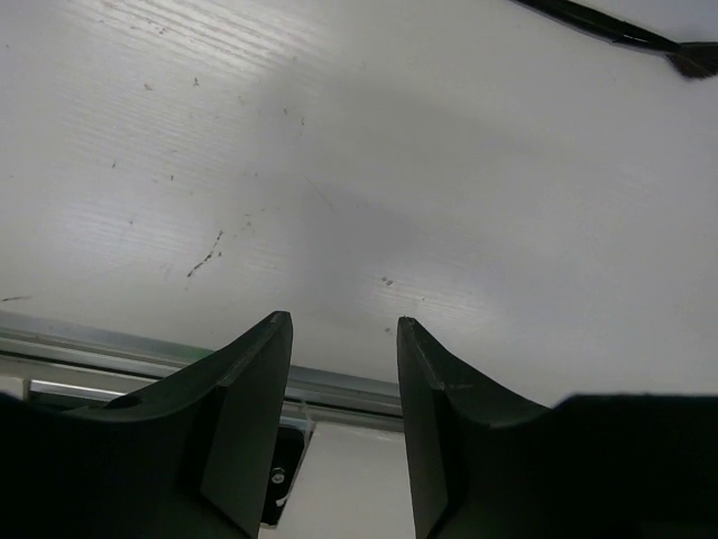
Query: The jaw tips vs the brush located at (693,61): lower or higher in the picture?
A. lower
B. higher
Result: A
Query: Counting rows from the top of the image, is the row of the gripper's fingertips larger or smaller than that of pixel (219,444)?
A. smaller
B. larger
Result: A
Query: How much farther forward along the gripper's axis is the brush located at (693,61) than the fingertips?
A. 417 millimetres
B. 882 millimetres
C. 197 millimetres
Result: C
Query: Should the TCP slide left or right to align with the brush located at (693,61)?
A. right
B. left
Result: A
